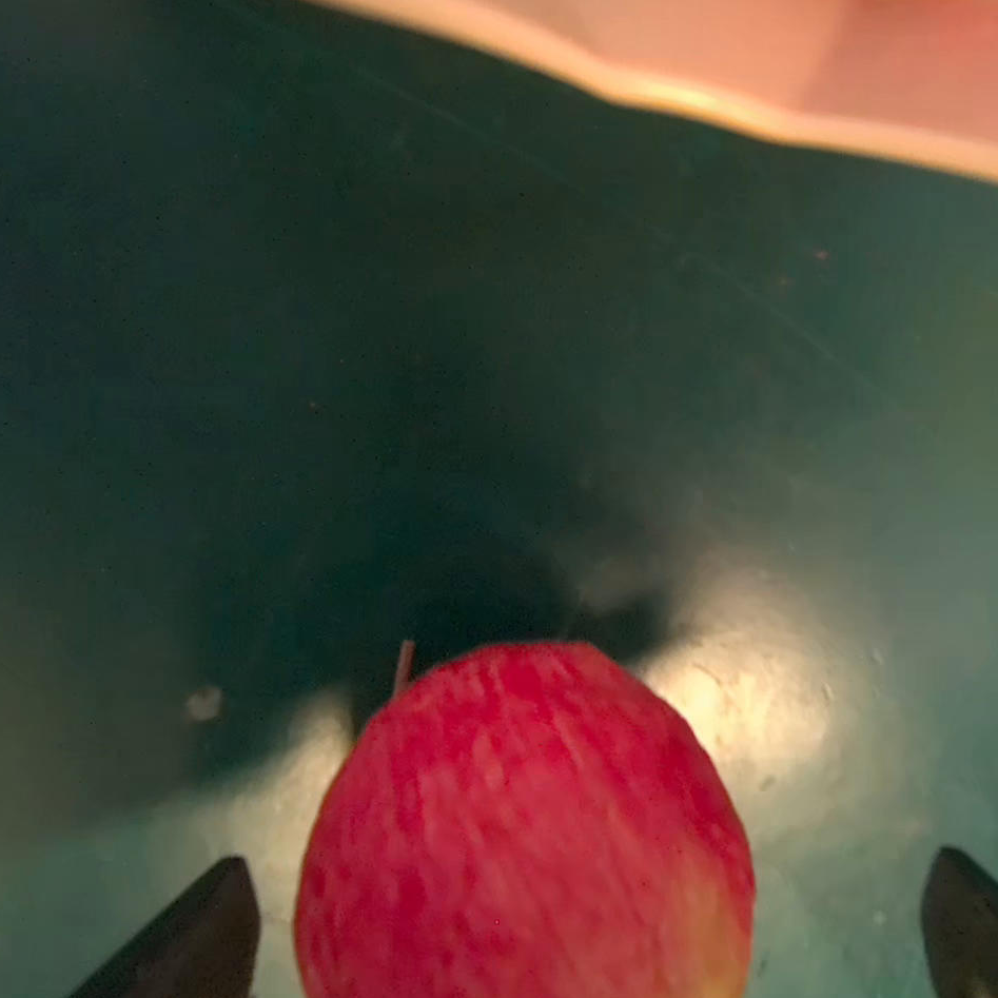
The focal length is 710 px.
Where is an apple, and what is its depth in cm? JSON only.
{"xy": [525, 845], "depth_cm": 8.1}
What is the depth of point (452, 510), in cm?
11.7
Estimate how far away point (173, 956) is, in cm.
7.2
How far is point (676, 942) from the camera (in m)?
0.081
